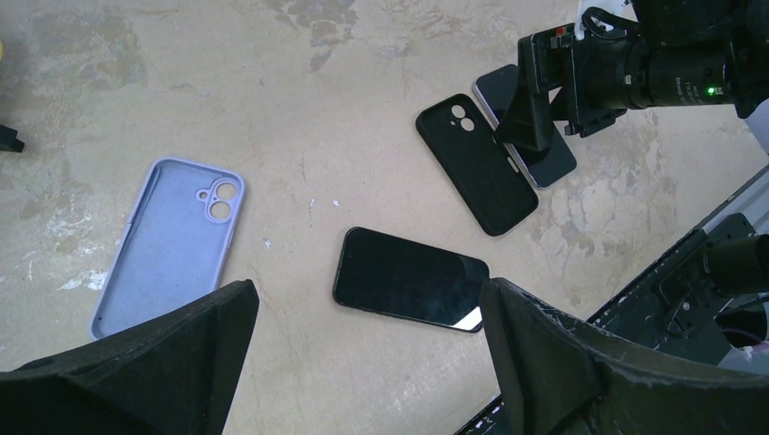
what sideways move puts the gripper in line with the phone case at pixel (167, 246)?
About 16.8 cm to the left.
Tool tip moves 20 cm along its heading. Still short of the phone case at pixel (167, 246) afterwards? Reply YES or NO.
NO
